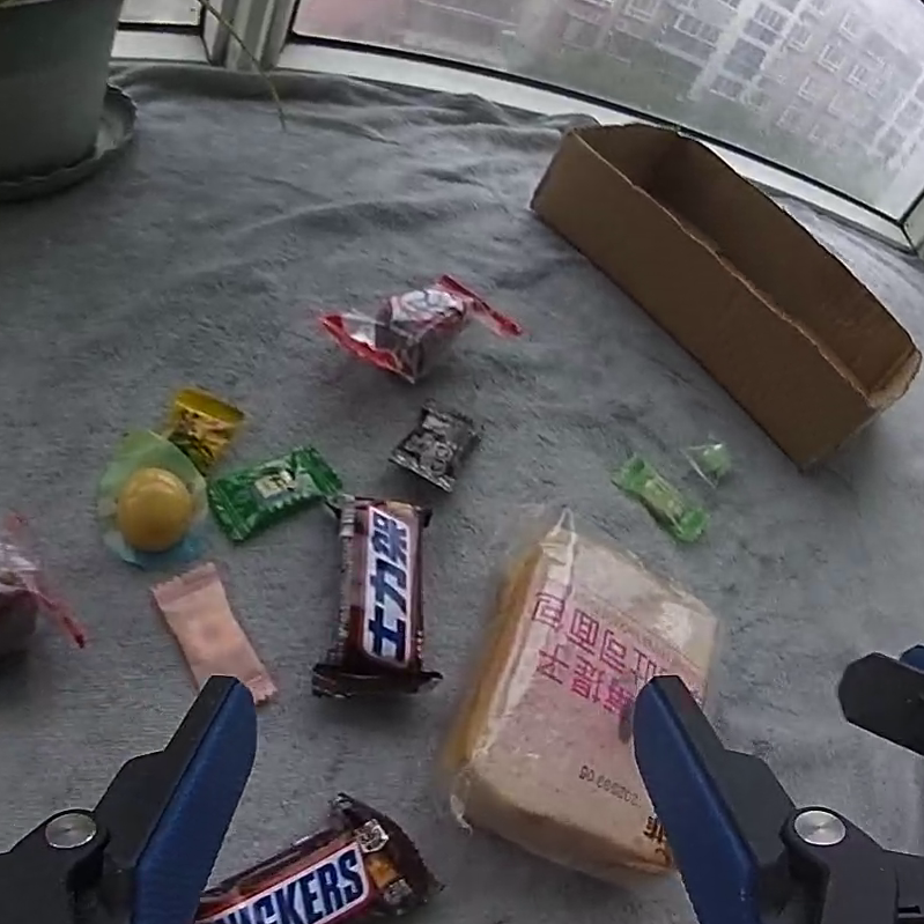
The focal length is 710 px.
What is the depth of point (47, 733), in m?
0.18
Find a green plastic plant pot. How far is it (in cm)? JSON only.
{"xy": [12, 75], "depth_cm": 23.7}
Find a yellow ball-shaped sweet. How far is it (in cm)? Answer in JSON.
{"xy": [154, 503], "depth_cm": 21.6}
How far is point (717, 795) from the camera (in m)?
0.08
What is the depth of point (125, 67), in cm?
38.4
